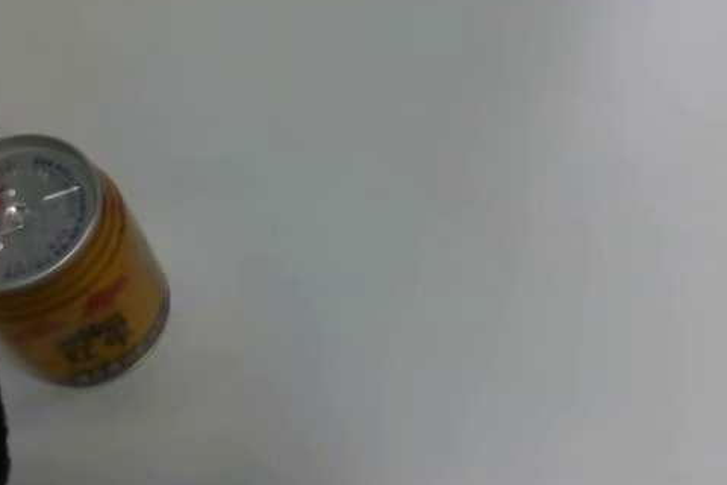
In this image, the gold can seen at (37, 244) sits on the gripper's left.
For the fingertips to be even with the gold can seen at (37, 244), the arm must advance 16.2cm.
